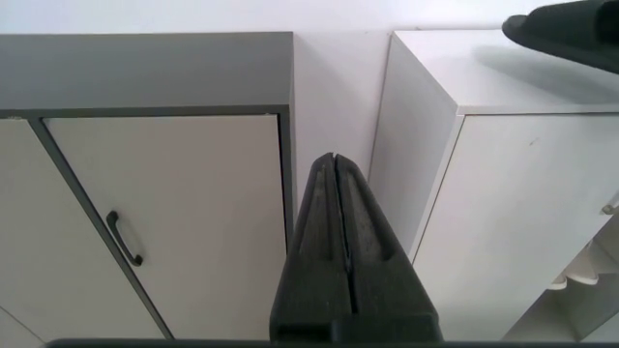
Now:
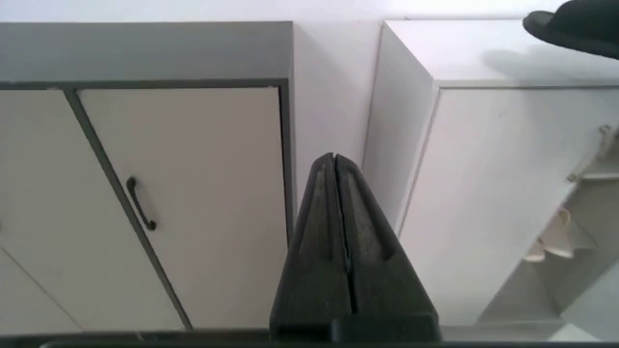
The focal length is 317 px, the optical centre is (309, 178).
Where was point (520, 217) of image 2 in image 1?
[547, 249]
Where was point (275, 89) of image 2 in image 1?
[273, 116]
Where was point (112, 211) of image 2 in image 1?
[93, 246]
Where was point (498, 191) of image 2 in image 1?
[524, 223]
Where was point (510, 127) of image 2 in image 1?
[542, 155]
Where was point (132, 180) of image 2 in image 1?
[114, 214]
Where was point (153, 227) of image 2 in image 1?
[139, 262]
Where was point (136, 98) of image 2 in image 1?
[113, 126]
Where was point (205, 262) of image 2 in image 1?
[198, 296]
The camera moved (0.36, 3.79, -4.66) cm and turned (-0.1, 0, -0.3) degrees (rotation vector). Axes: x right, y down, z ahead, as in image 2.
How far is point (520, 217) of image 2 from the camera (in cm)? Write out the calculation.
In image 1: (547, 249)
Lens distortion: small
Without the rotation = (547, 249) rotated by (0.1, 0, 0.3) degrees = (547, 250)
Shift in y = 250 - 217 = 33 px
Pixels from centre = 250 - 178 = 72 px
Depth = (focal length · move down - pixels from centre · move ahead) / shift = (317 · 3.79 - 72 · (-4.66)) / 33 = (1201.43 - (-335.52)) / 33 = 1536.95 / 33 = 46.6 cm
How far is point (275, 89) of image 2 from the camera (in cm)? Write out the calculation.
In image 1: (273, 116)
Lens distortion: small
Without the rotation = (273, 116) rotated by (0.1, 0, 0.3) degrees = (273, 115)
Shift in y = 115 - 89 = 26 px
Pixels from centre = 115 - 178 = -63 px
Depth = (focal length · move down - pixels from centre · move ahead) / shift = (317 · 3.79 - (-63) · (-4.66)) / 26 = (1201.43 - 293.58) / 26 = 907.85 / 26 = 34.9 cm
